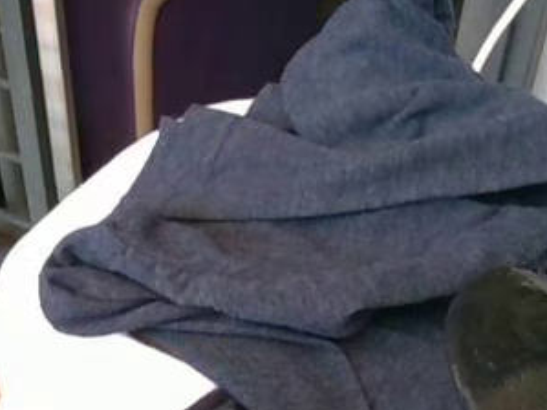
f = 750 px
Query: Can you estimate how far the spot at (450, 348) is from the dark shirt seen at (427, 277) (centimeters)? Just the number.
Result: 10.4
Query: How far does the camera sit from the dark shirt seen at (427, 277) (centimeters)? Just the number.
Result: 20.8
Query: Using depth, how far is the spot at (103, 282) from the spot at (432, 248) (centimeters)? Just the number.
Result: 9.7
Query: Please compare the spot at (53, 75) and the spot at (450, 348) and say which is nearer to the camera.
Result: spot at (450, 348)
